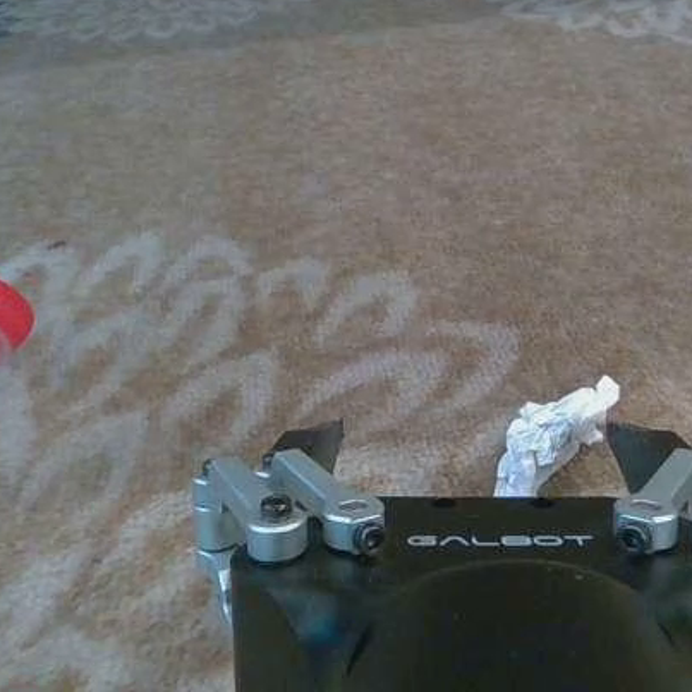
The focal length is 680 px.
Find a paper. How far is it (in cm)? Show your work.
Position in the image: (548, 433)
Opposite edges: (526, 404), (570, 456)
Apparent size = √((570 − 526)² + (456 − 404)²) = 68 px
Physical size ≈ 2.4 cm
Depth = focal length × physical size / apparent size = 680 × 2.4 / 68 = 24.0 cm
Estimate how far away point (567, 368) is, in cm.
26.9
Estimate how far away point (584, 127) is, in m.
0.423
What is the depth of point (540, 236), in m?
0.337
